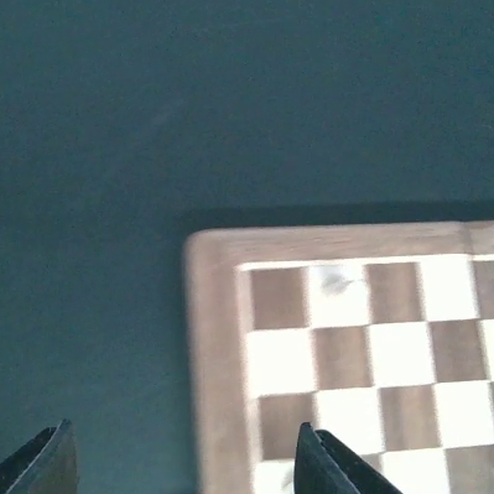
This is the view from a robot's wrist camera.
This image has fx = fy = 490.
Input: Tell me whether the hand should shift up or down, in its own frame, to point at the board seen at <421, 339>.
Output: You'd move down.
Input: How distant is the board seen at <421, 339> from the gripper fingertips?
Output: Estimated at 0.185 metres.
